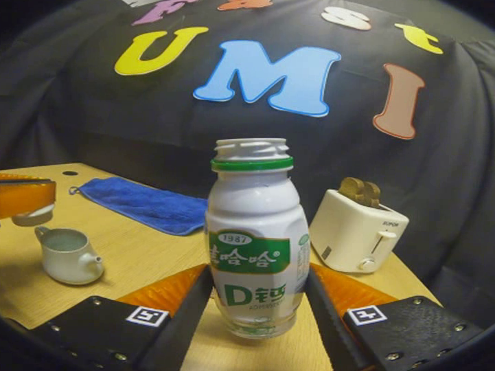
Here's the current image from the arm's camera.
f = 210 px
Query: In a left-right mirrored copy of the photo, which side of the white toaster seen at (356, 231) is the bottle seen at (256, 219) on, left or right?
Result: right
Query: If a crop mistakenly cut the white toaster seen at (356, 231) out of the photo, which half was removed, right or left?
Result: right
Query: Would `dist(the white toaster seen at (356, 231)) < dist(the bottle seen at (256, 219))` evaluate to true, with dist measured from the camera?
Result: no
